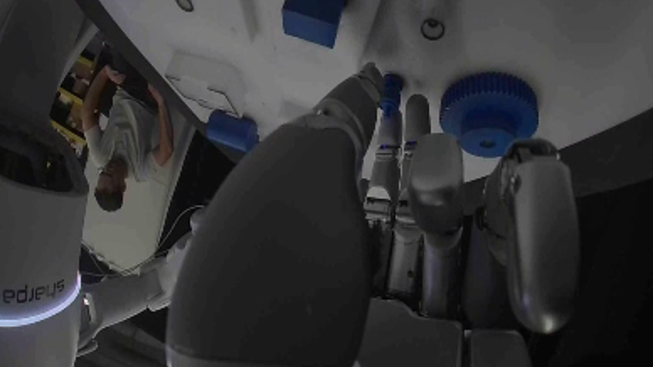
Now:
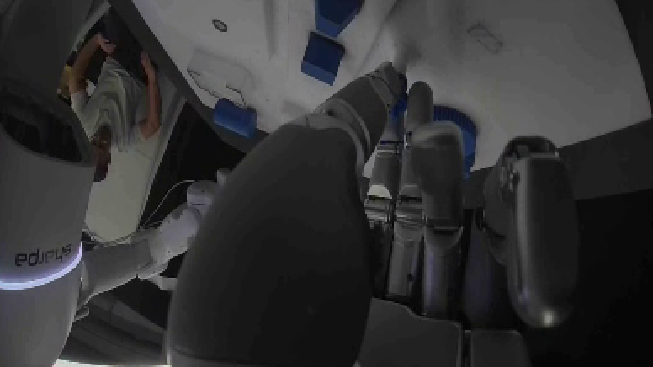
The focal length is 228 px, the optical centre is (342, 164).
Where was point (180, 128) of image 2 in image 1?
[194, 154]
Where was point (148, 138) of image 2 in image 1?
[163, 166]
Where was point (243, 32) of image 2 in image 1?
[213, 7]
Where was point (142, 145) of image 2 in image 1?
[157, 173]
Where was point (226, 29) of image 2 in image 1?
[192, 7]
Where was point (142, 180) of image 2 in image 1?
[158, 208]
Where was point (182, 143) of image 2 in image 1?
[196, 169]
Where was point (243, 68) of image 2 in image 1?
[227, 64]
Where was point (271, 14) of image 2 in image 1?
out of view
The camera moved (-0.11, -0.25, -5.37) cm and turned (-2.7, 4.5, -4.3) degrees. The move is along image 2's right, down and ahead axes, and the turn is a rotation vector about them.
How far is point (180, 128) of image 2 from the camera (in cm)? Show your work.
Same point in image 1: (194, 154)
Lens distortion: too large to triangulate
Depth ≈ 145.7 cm
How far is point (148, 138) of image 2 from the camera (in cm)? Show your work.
Same point in image 1: (163, 166)
Lens distortion: too large to triangulate
Depth ≈ 137.4 cm
